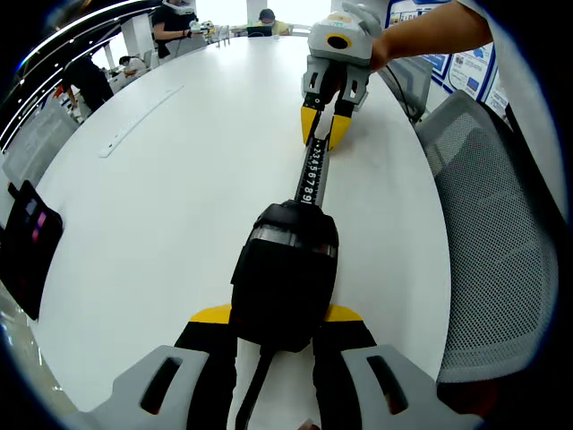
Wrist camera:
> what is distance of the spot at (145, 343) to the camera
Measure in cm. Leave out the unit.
11.4
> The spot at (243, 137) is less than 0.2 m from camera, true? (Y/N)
N
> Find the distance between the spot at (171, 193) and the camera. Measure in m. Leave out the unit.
0.199
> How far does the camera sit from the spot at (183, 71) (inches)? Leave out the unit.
19.6
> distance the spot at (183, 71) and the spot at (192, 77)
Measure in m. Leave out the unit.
0.165
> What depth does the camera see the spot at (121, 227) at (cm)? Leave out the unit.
17.3
